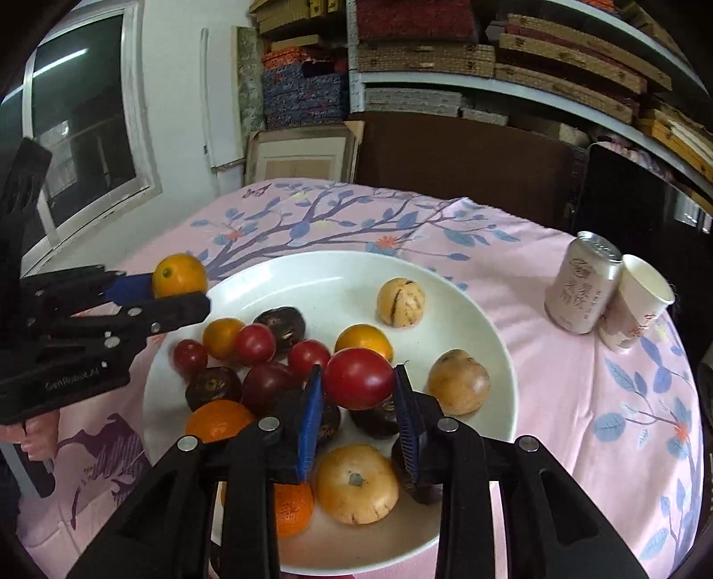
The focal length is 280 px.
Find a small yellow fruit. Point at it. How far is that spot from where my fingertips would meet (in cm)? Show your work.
Where the fingertips would meet: pixel (360, 379), depth ≈ 12.9 cm
Small yellow fruit: pixel (402, 298), depth ≈ 21.0 cm
Forward = object depth - fingertip depth = 21.0 - 12.9 = 8.1 cm
Right of the fingertips ≈ 3.3 cm
Down from the fingertips ≈ -4.0 cm
Distance = sqrt(forward^2 + right^2 + down^2) = sqrt(8.1^2 + 3.3^2 + (-4.0)^2) = 9.6 cm
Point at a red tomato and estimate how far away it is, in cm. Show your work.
Position in the image: (357, 381)
Edge pixels: (322, 379), (394, 379)
Span in pixels = 394 - 322 = 72 px
Actual span ≈ 3.0 cm
Depth = focal length * actual span / span in pixels = 280 * 3.0 / 72 = 11.7 cm
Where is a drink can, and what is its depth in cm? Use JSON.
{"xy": [580, 292], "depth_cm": 19.1}
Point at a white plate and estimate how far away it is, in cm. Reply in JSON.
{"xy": [333, 288], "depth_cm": 25.8}
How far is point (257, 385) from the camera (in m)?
0.143
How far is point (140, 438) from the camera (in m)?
0.147
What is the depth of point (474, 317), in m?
0.198
